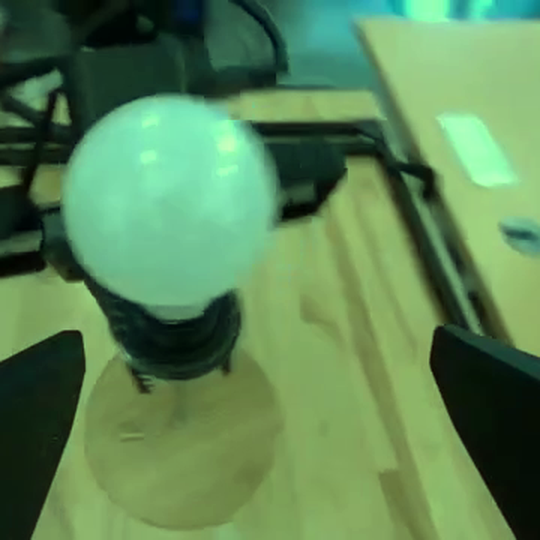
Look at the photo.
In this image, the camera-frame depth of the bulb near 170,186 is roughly 4.5 in.
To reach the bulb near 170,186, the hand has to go left.
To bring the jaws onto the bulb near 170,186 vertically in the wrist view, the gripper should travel 1.3 in up.
